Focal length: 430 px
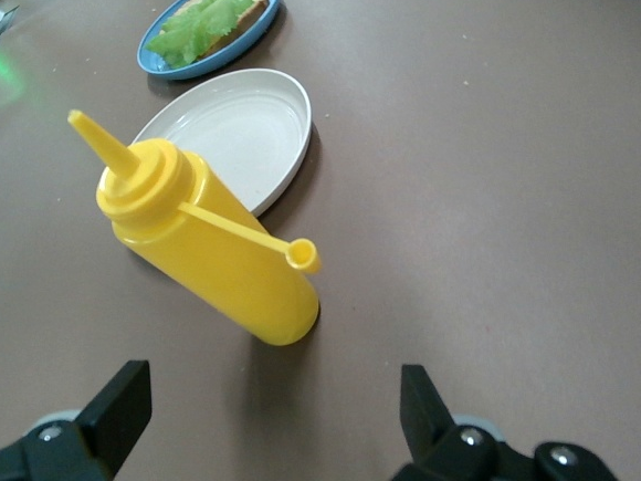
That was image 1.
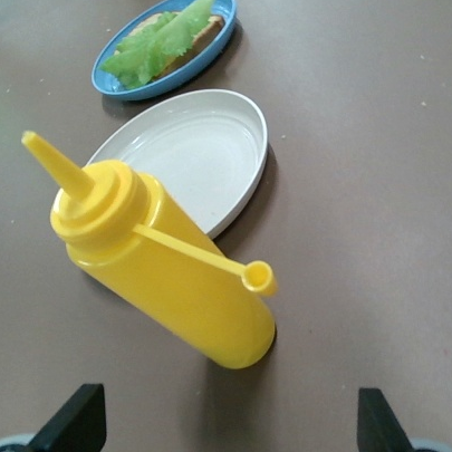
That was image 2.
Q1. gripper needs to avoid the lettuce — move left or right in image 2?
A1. Right

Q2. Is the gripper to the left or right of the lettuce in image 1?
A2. Right

